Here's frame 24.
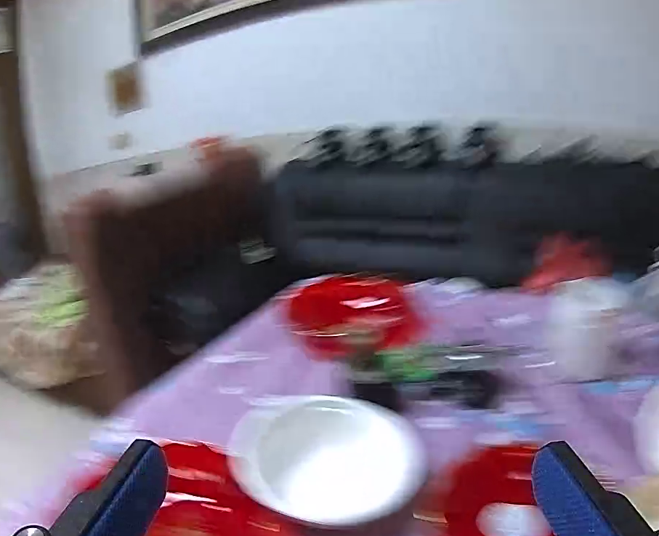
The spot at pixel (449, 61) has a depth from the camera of 1.53 metres.
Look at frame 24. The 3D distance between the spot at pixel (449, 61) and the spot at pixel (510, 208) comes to 0.63 metres.
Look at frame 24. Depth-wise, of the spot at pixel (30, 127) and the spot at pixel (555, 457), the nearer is the spot at pixel (555, 457).
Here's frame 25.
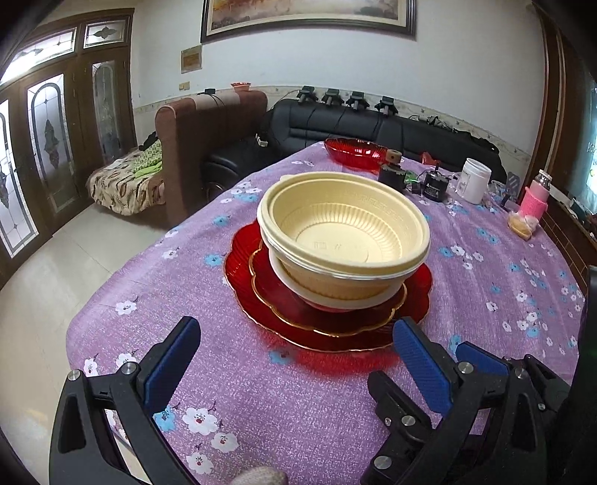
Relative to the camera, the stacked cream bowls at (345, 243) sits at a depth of 0.22 metres.
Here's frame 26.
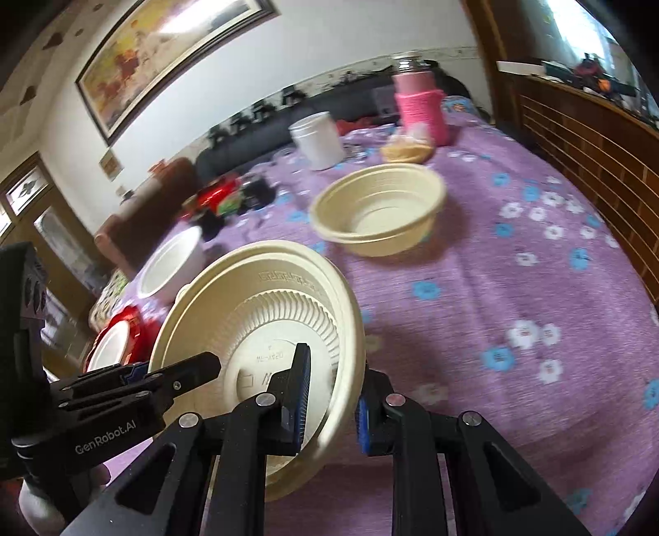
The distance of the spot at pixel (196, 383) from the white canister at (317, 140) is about 0.45 metres.
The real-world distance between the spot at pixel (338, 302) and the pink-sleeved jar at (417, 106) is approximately 0.40 metres.
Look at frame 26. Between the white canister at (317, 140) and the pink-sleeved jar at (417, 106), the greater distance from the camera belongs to the white canister.
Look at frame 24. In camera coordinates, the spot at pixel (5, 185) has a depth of 2.57 metres.
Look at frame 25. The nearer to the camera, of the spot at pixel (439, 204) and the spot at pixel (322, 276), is the spot at pixel (322, 276).
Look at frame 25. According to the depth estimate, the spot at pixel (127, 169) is 1.55 metres from the camera.
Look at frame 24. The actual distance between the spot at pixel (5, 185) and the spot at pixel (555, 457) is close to 3.51 metres.
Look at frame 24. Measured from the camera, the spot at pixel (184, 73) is 2.05 metres away.
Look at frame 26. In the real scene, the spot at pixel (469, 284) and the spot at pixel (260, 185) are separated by 0.39 metres, point to point.
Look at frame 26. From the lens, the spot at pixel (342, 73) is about 1.16 metres away.
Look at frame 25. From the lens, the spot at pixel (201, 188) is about 1.36 metres away.
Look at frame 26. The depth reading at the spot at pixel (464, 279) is 0.19 metres.
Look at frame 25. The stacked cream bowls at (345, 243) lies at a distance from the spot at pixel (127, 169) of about 2.18 metres.
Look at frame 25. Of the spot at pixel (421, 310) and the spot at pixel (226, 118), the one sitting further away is the spot at pixel (226, 118).
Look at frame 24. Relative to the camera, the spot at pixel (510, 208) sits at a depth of 1.38 metres.
